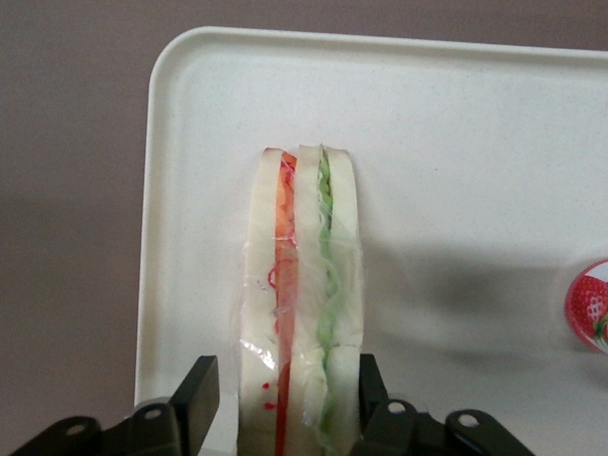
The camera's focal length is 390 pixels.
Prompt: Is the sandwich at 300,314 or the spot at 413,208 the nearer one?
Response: the sandwich at 300,314

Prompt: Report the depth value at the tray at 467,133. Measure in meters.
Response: 0.196 m

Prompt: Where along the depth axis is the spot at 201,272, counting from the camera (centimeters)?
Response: 23.0 cm

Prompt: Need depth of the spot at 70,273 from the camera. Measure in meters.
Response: 0.249 m

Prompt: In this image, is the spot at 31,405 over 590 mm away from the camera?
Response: nope

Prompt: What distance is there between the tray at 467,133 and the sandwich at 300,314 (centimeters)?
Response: 13.2 cm

